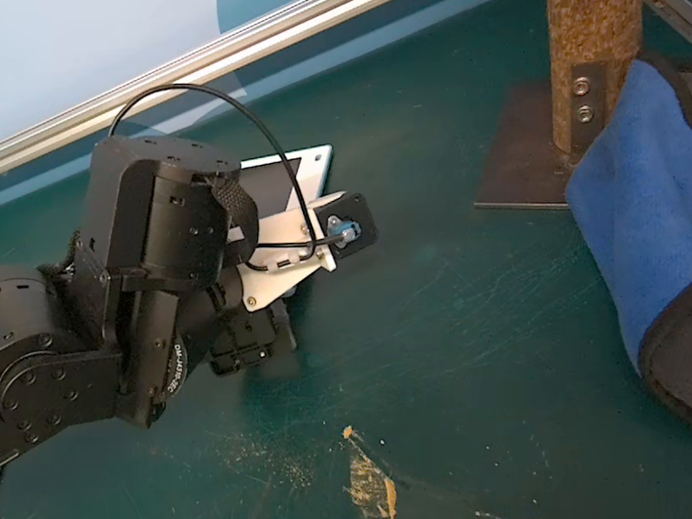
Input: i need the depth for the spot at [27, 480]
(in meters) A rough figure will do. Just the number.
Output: 0.44
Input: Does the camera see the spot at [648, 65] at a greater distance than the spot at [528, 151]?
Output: nope
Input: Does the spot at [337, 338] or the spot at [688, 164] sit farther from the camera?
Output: spot at [337, 338]
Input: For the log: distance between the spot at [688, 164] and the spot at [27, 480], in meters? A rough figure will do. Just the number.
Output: 0.50
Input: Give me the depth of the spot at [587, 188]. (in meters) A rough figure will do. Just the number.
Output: 0.43
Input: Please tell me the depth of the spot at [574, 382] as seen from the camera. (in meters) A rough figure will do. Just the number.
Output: 0.40
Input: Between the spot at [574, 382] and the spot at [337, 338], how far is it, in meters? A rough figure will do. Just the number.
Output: 0.15
